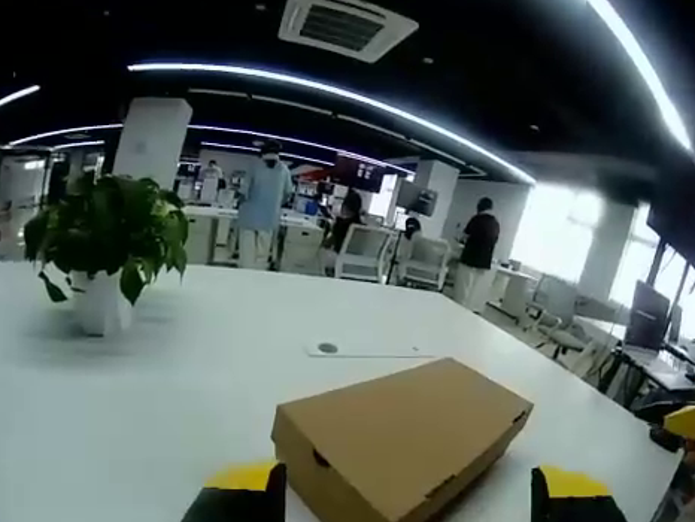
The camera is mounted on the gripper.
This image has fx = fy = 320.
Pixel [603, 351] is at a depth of 153 centimeters.
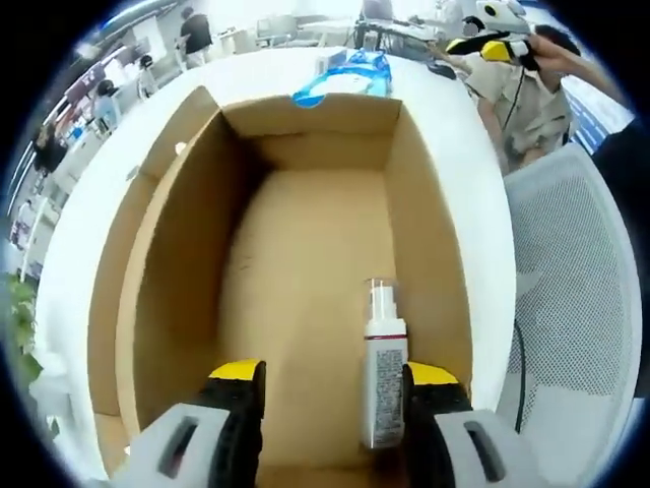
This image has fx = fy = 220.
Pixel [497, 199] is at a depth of 21 centimeters.
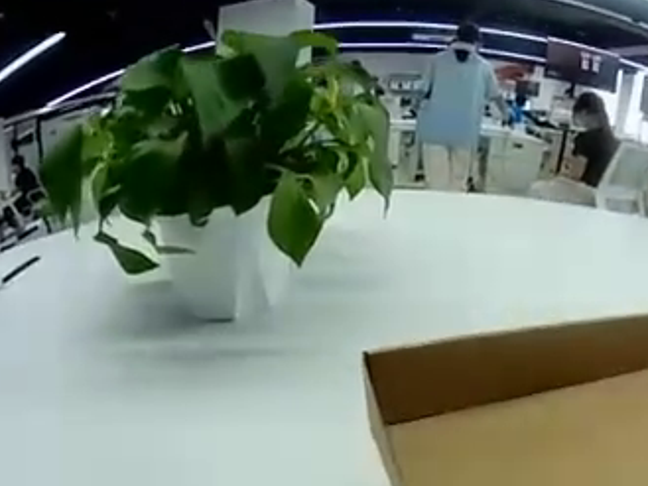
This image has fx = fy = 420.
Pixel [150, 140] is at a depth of 32 centimeters.
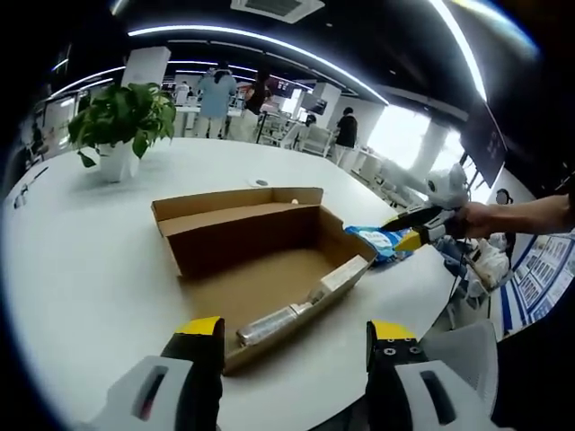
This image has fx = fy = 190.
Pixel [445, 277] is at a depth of 51 centimeters.
